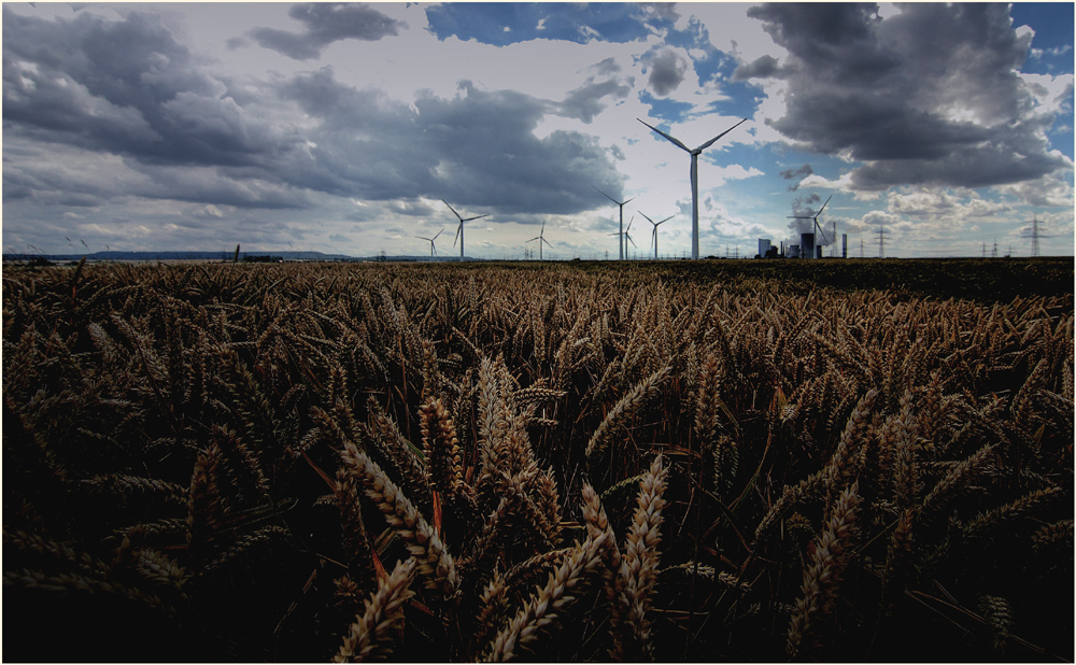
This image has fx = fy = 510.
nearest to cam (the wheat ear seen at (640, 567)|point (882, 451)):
The wheat ear seen at (640, 567)
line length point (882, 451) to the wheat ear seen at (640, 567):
191 mm
